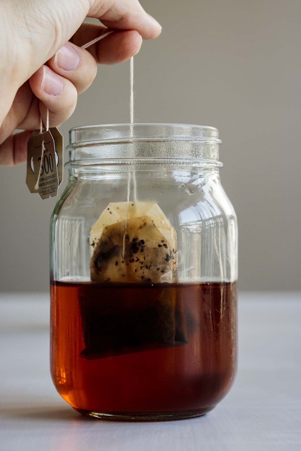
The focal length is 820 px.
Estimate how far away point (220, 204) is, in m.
0.366
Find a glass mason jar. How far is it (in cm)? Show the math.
Pixel: (143, 274)
Endpoints: (143, 419), (145, 126)
Span in pixels = sqrt((145 - 143)**2 + (419 - 126)**2) = 293 px
True span ~ 12.3 cm
Distance = focal length * true span / span in pixels = 820 * 12.3 / 293 = 34.4 cm
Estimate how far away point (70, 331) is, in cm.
34.4
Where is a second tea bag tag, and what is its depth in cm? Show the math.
Pixel: (47, 164)
Endpoints: (43, 198), (47, 130)
Span in pixels = sqrt((47 - 43)**2 + (198 - 130)**2) = 68 px
True span ~ 3.1 cm
Distance = focal length * true span / span in pixels = 820 * 3.1 / 68 = 37.4 cm
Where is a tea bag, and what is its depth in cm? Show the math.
Pixel: (132, 283)
Endpoints: (128, 352), (137, 202)
Span in pixels = sqrt((137 - 128)**2 + (352 - 202)**2) = 150 px
True span ~ 6.1 cm
Distance = focal length * true span / span in pixels = 820 * 6.1 / 150 = 33.3 cm
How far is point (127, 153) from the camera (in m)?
0.351
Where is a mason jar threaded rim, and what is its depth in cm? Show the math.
Pixel: (142, 143)
Endpoints: (69, 143), (220, 142)
Span in pixels = sqrt((220 - 69)**2 + (143 - 142)**2) = 151 px
True span ~ 6.5 cm
Distance = focal length * true span / span in pixels = 820 * 6.5 / 151 = 35.3 cm
